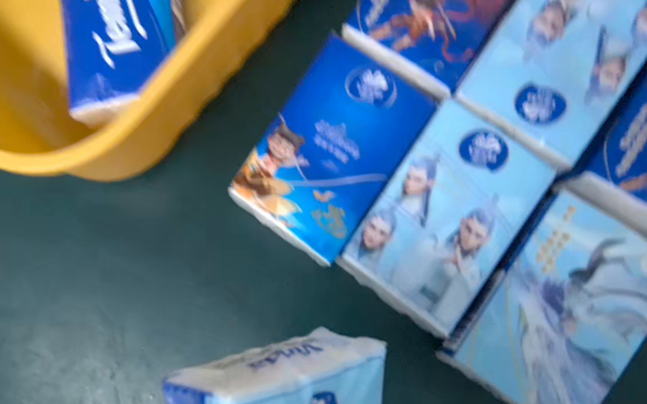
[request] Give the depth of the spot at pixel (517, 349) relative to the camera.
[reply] 182 millimetres
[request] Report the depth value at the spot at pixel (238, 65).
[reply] 213 millimetres
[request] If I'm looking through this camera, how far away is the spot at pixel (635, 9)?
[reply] 216 millimetres
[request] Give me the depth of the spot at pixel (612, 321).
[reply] 187 millimetres
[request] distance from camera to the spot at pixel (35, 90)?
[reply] 217 millimetres
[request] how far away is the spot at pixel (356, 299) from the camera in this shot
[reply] 210 millimetres
